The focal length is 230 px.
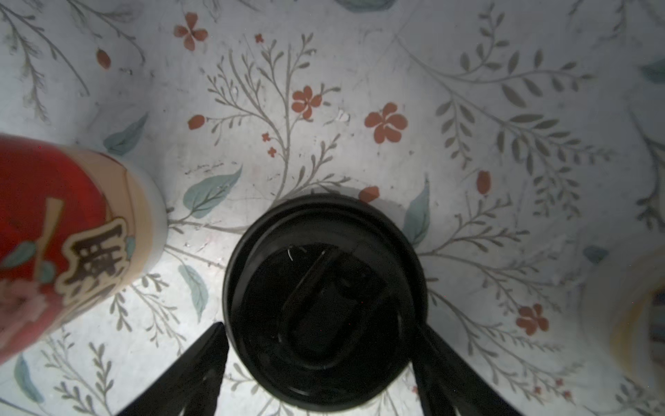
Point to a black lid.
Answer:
[324,287]

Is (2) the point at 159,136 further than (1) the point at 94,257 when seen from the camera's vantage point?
Yes

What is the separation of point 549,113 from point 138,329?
210 millimetres

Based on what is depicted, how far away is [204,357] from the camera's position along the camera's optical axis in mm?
77

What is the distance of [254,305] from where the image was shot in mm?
90

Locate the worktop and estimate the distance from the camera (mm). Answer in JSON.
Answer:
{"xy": [360, 65], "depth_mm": 100}

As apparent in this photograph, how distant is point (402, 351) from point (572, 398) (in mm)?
93

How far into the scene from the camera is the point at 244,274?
0.089 m

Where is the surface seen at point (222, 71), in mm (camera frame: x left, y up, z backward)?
(44, 55, -103)

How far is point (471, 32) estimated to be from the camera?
9.7cm

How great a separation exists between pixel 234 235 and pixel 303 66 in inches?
3.03

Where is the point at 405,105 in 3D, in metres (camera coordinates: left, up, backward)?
(-0.036, 0.040, -0.101)

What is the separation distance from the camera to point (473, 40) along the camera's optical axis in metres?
0.098

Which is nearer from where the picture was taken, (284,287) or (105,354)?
(284,287)

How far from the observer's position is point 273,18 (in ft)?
0.330

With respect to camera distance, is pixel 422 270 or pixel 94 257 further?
pixel 422 270

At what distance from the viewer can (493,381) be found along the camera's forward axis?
0.109m

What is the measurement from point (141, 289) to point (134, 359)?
0.035 m

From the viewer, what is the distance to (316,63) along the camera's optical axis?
101 millimetres
